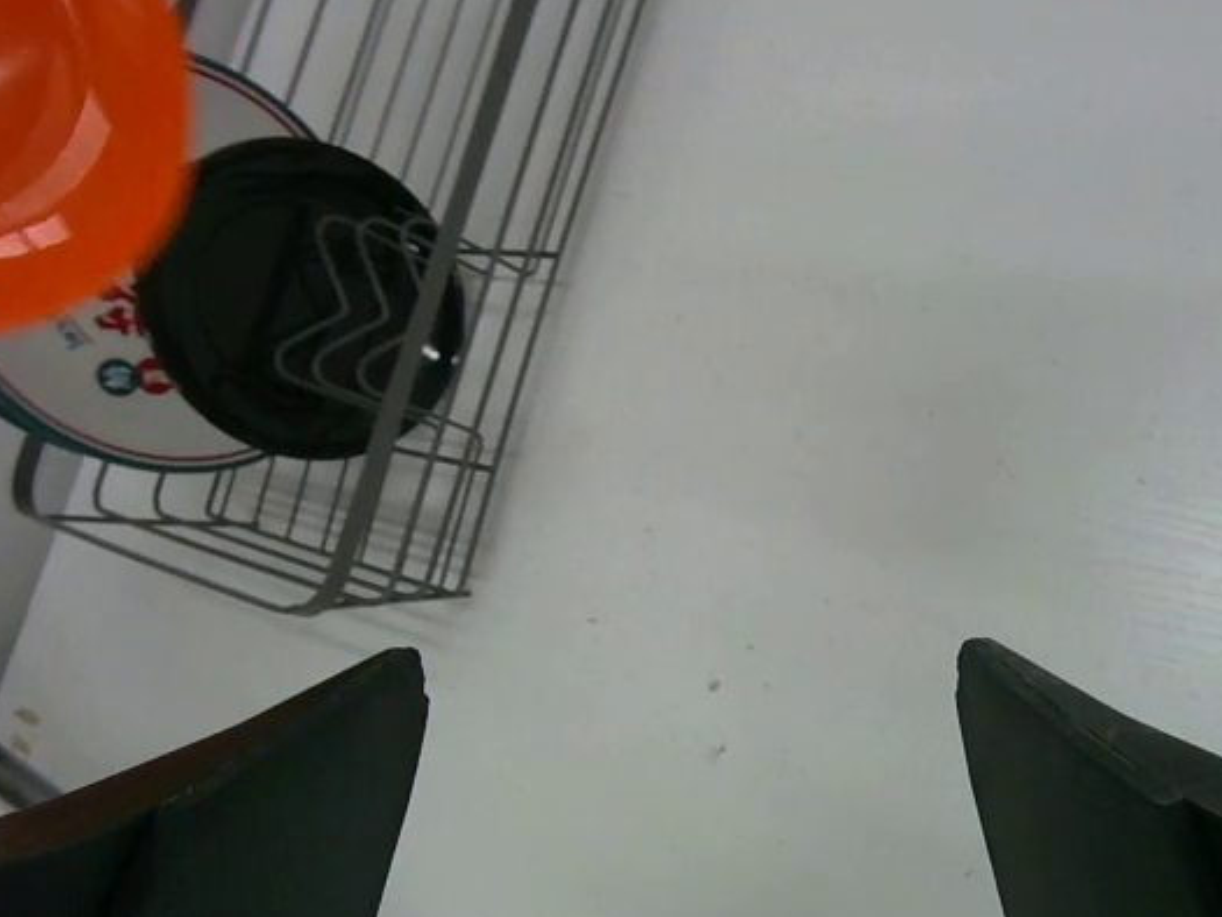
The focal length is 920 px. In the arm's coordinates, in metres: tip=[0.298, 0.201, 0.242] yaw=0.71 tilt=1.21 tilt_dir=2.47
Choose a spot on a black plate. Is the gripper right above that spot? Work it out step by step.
Black plate: pixel (238, 287)
Where the gripper would land: (973, 745)
Gap right in the picture ≈ -0.283 m
Gap up in the picture ≈ 0.203 m
Picture right, in the arm's axes = (cos(yaw), sin(yaw)) = (cos(0.71), sin(0.71)) = (0.758, 0.652)
Picture up, in the arm's axes = (-sin(yaw), cos(yaw)) = (-0.652, 0.758)
Move = gap right × picture right + gap up × picture up = -0.283 × (0.758, 0.652) + 0.203 × (-0.652, 0.758) = (-0.347, -0.031) m
Target = tip + move = (0.298, 0.201) + (-0.347, -0.031) = (-0.049, 0.170) m
Distance to move = √((-0.347)² + (-0.031)²) = 0.348 m
Lined up (within 0.02 m)? 0.348 ≥ 0.02, so no
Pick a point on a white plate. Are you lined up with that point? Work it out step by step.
White plate: pixel (82, 373)
Where the gripper would land: (973, 745)
Gap right in the picture ≈ -0.371 m
Gap up in the picture ≈ 0.177 m
Picture right, in the arm's axes = (cos(yaw), sin(yaw)) = (cos(0.71), sin(0.71)) = (0.758, 0.652)
Picture up, in the arm's axes = (-sin(yaw), cos(yaw)) = (-0.652, 0.758)
Move = gap right × picture right + gap up × picture up = -0.371 × (0.758, 0.652) + 0.177 × (-0.652, 0.758) = (-0.397, -0.108) m
Target = tip + move = (0.298, 0.201) + (-0.397, -0.108) = (-0.099, 0.093) m
Distance to move = √((-0.397)² + (-0.108)²) = 0.411 m
Lined up (within 0.02 m)? 0.411 ≥ 0.02, so no
